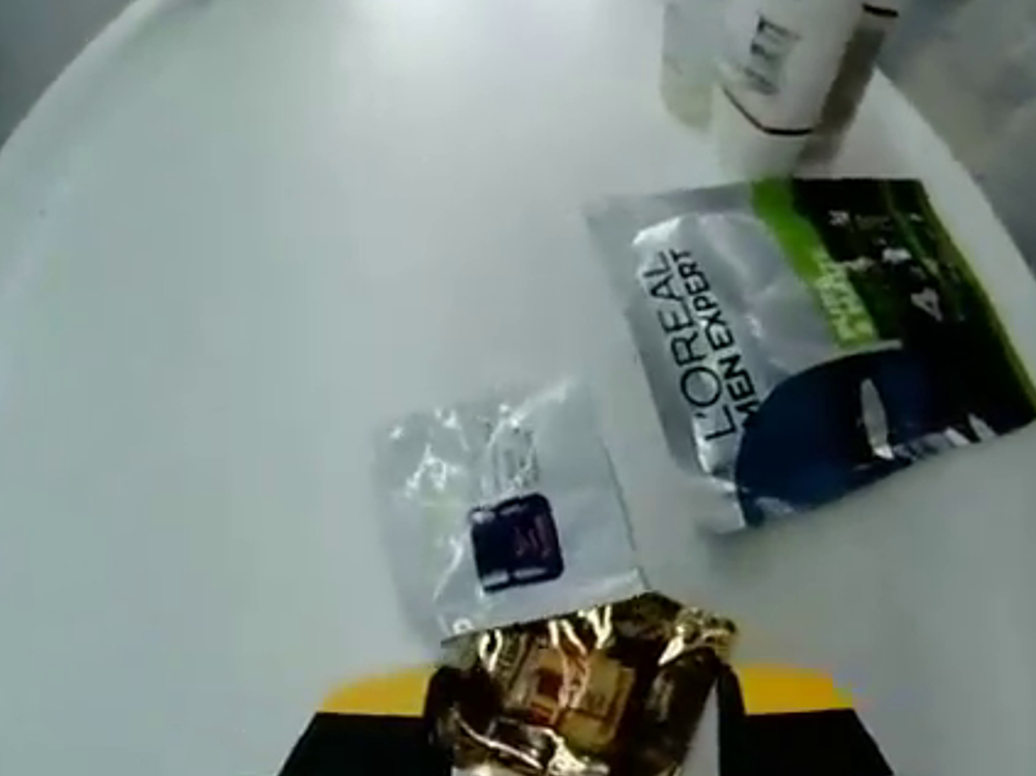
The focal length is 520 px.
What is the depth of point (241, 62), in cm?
24.0
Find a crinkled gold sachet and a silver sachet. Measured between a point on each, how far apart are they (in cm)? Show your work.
Crinkled gold sachet: pixel (586, 703), depth ≈ 12.0 cm
Silver sachet: pixel (508, 512), depth ≈ 13.7 cm
Offset in the image plane ≈ 5.1 cm
Depth offset = 13.7 - 12.0 = 1.7 cm
Total distance = √(offset in the image plane² + depth offset²) = √(5.1² + 1.7²) = 5.4 cm
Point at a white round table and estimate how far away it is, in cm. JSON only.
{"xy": [226, 334], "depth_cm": 15.9}
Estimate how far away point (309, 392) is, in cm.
15.0
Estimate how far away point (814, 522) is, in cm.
13.3
